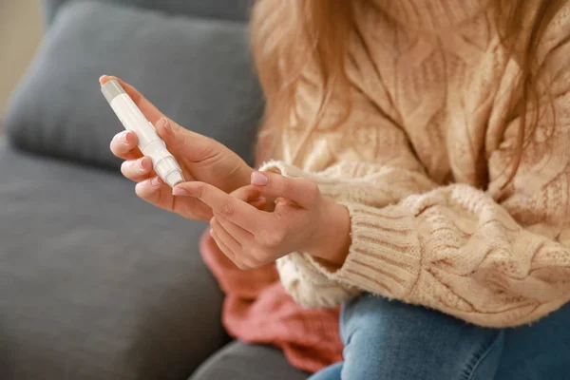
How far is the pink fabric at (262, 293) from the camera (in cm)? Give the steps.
Edges: (203, 234), (341, 360)
Actual size ≈ 29.5 cm
Size in the image = √((341 - 203)² + (360 - 234)²) = 187 px
Focal length ≈ 640 px
Distance from the camera = focal length × actual size / size in the image = 640 × 29.5 / 187 = 101.0 cm
